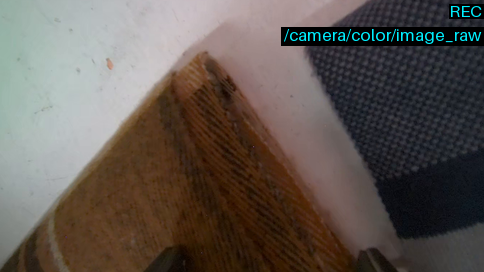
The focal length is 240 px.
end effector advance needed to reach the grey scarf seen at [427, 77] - 1.0 cm.
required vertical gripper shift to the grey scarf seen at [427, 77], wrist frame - Up: 6.7 cm.
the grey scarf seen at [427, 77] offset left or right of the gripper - Right: 4.6 cm.
